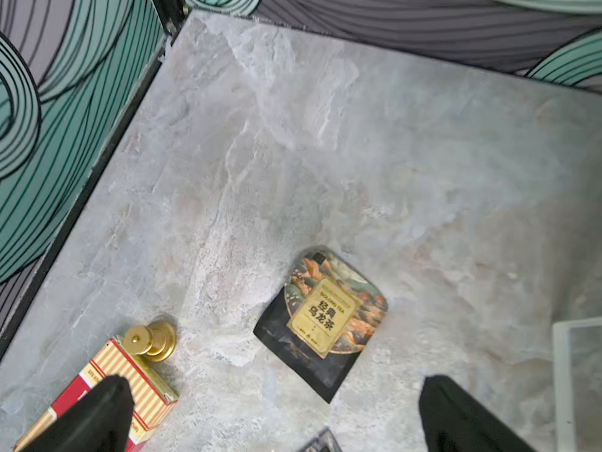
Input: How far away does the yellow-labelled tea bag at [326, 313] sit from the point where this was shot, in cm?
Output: 25.4 centimetres.
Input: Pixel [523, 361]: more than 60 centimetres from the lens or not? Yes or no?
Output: No.
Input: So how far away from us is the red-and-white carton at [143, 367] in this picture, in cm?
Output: 22.2 centimetres.
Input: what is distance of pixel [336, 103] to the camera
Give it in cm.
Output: 33.1 centimetres.
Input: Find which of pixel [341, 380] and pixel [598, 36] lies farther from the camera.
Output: Pixel [598, 36].
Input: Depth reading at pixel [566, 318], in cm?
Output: 26.8 centimetres.
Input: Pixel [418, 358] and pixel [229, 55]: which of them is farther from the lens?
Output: Pixel [229, 55].
